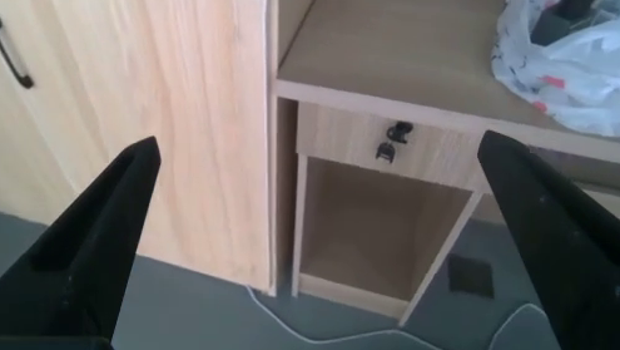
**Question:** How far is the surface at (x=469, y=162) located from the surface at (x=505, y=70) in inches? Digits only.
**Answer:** 4.8

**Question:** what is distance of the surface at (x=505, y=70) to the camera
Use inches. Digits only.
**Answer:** 21.0

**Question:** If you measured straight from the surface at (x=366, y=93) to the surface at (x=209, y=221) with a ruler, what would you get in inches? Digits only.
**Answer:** 16.6

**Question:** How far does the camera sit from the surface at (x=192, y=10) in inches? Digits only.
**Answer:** 17.8

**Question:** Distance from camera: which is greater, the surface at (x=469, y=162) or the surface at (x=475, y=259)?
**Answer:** surface at (x=475, y=259)

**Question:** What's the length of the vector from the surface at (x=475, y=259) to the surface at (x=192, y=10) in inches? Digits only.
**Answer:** 37.2

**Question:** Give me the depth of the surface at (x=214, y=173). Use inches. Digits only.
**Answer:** 26.0

